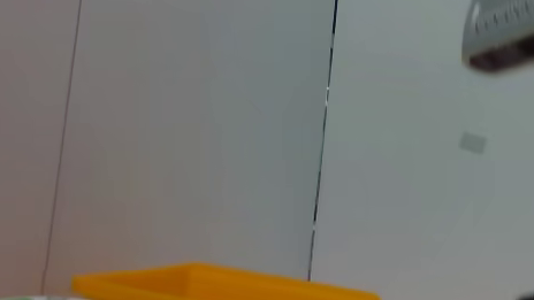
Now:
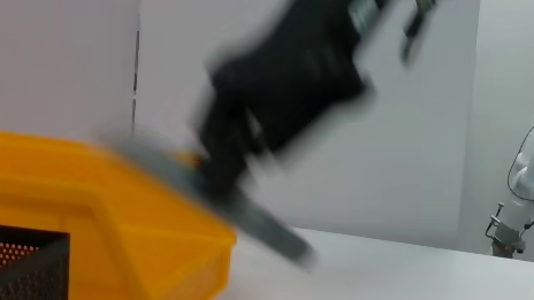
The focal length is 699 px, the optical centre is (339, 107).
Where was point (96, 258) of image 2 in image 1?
out of view
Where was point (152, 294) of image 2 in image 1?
out of view
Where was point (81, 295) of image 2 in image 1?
out of view
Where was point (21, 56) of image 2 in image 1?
[222, 194]
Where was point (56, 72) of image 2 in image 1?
[250, 208]
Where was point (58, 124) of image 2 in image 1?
[248, 256]
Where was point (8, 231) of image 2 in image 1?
out of view
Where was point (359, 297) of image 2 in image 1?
out of view
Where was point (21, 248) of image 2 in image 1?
out of view
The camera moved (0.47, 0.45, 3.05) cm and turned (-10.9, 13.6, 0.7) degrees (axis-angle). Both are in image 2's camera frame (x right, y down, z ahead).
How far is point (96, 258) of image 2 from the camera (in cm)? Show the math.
Match in image 1: out of view, so can't triangulate
Depth by eye ~ 40.2 cm
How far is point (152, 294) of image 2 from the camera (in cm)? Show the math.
Match in image 1: out of view, so can't triangulate
Depth by eye ~ 39.7 cm
